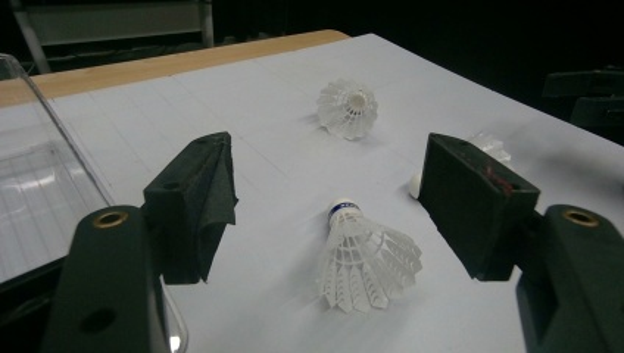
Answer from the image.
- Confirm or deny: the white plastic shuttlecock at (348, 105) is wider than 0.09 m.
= No
